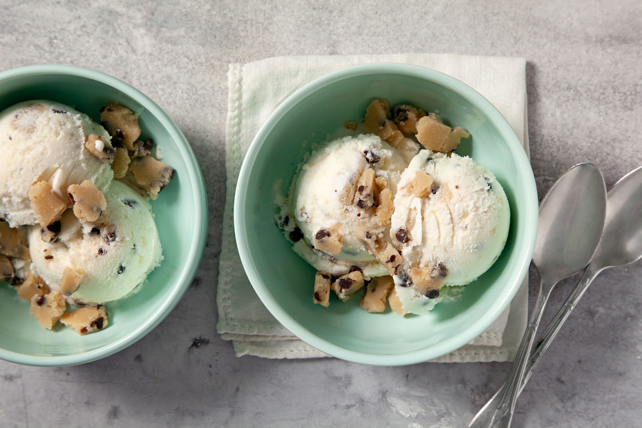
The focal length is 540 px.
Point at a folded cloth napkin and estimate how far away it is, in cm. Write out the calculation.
Position in the image: (257, 110)
Opposite edges: (219, 331), (463, 56)
Apparent span = √((463 - 219)² + (331 - 56)²) = 368 px
True span ≈ 17.7 cm
Depth = focal length · true span / apparent span = 540 · 17.7 / 368 = 26.0 cm
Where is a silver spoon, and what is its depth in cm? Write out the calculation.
Position in the image: (557, 257)
Opposite edges: (495, 425), (592, 165)
Apparent span = √((592 - 495)² + (425 - 165)²) = 278 px
True span ≈ 13.4 cm
Depth = focal length · true span / apparent span = 540 · 13.4 / 278 = 26.0 cm
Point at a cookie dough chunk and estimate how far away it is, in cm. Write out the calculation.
Position in the image: (438, 134)
Opposite edges: (416, 126), (459, 141)
Apparent span = √((459 - 416)² + (141 - 126)²) = 46 px
True span ≈ 1.9 cm
Depth = focal length · true span / apparent span = 540 · 1.9 / 46 = 22.3 cm
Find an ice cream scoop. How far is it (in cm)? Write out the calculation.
Position in the image: (445, 225)
Opposite edges: (420, 313), (464, 157)
Apparent span = √((464 - 420)² + (313 - 157)²) = 162 px
True span ≈ 6.5 cm
Depth = focal length · true span / apparent span = 540 · 6.5 / 162 = 21.7 cm
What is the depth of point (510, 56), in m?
0.269
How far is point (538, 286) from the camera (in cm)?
26.9
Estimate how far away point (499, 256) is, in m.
0.226
